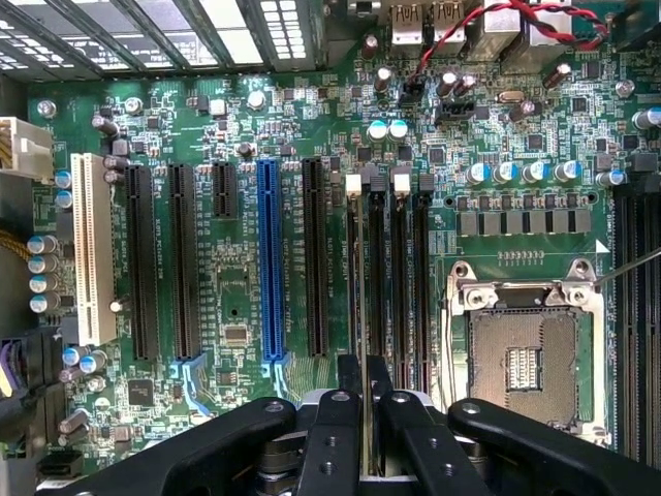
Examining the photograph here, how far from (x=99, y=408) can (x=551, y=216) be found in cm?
23.1

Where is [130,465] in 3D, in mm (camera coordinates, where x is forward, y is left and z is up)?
(78, 39, -41)

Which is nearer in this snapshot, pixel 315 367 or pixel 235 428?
pixel 235 428

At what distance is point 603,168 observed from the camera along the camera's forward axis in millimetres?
186

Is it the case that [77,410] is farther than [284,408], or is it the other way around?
[77,410]

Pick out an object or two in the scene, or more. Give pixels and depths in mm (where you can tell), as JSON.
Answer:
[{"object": "empty CPU socket", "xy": [522, 362], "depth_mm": 189}, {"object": "ram", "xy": [365, 419]}]

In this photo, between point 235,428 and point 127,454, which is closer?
point 235,428

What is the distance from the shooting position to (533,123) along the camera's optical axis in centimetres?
18.8

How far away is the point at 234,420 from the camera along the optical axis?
3.86 inches

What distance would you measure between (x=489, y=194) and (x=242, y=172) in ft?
0.380

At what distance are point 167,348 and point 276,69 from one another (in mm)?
141

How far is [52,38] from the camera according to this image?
156 mm

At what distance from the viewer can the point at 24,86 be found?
0.628 ft

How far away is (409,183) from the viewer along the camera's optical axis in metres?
0.171

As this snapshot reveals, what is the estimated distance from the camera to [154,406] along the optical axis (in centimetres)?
19.5

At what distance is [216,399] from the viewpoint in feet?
0.638

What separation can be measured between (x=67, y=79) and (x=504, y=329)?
0.776 feet

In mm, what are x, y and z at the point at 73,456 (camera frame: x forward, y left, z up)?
(194, 123, -98)
